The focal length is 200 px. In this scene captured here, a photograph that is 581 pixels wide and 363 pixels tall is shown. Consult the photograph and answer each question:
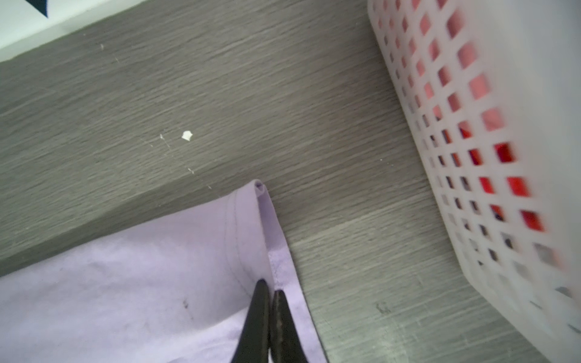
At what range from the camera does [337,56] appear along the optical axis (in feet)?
0.479

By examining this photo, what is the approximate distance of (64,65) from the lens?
0.162 metres

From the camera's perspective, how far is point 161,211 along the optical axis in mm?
148

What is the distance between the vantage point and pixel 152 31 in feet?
0.519

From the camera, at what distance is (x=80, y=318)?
13.9 cm

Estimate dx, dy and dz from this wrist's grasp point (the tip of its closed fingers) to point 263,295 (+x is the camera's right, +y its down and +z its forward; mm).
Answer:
(-6, -6, -8)

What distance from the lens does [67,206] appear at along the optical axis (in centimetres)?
15.3

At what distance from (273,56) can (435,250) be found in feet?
0.553

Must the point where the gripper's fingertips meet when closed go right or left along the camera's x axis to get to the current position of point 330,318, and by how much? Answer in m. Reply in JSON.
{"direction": "right", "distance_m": 0.036}

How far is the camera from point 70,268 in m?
0.144

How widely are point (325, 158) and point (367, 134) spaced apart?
33 mm

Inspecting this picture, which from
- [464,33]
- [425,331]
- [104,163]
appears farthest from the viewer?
[104,163]

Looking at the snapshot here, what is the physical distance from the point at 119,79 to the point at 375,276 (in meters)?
0.232

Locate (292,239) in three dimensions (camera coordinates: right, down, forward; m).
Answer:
(0.009, 0.036, 0.140)

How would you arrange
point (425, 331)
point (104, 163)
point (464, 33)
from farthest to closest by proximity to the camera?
1. point (104, 163)
2. point (425, 331)
3. point (464, 33)

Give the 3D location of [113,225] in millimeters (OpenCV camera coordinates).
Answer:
(-121, 29, 149)

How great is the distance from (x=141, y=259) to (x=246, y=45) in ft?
0.528

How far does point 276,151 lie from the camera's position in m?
0.145

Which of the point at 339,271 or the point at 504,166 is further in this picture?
the point at 339,271

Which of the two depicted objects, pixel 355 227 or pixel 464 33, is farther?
pixel 355 227

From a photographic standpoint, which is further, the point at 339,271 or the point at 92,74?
the point at 92,74

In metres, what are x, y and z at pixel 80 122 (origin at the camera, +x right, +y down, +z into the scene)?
(-0.153, -0.044, 0.157)

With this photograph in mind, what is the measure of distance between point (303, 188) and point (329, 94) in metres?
0.065

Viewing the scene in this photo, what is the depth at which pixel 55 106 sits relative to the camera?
159 mm

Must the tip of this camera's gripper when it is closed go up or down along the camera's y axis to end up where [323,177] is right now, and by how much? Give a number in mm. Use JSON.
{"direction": "up", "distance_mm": 54}

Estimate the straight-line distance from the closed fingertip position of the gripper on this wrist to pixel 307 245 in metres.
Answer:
0.051

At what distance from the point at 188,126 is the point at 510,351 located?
10.05 inches
